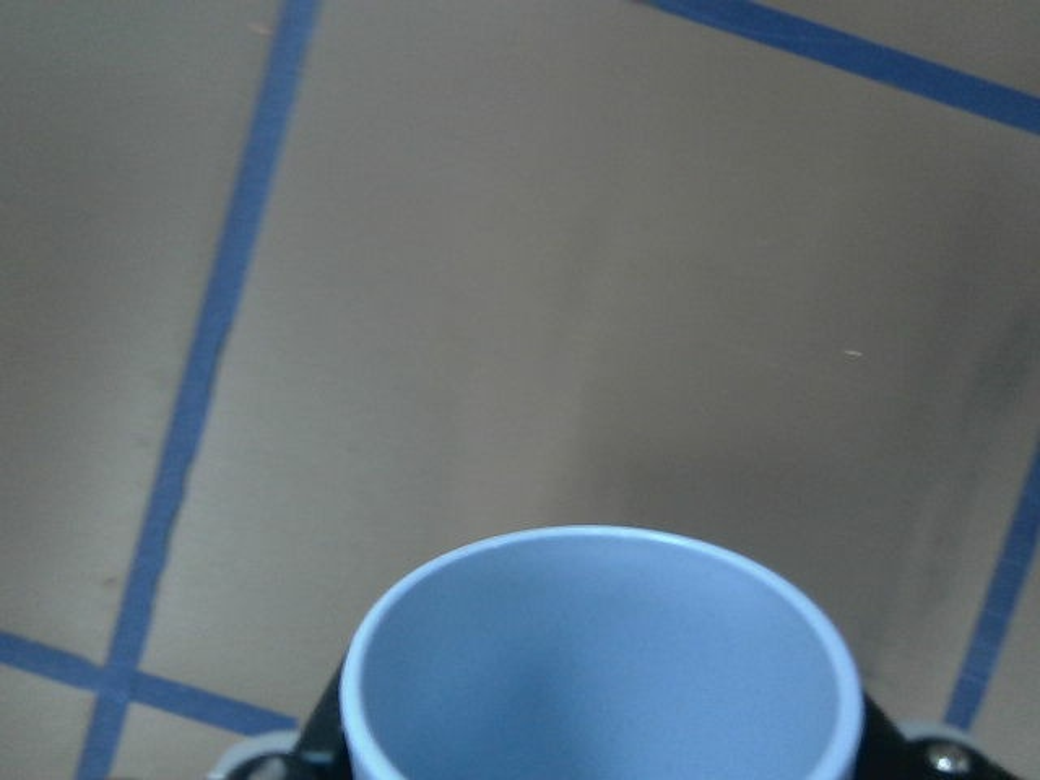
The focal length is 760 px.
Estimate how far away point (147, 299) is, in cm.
21.5
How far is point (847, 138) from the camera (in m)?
0.212
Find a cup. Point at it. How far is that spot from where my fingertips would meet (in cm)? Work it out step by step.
Where the fingertips would meet: at (579, 664), depth ≈ 16.0 cm
Cup: at (572, 650), depth ≈ 16.4 cm
Forward = object depth − fingertip depth = 16.4 − 16.0 = 0.4 cm
Right of the fingertips ≈ -0.1 cm
Down from the fingertips ≈ -0.2 cm
Distance = √(forward² + right² + down²) = √(0.4² + (-0.1)² + (-0.2)²) = 0.5 cm
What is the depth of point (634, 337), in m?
0.216
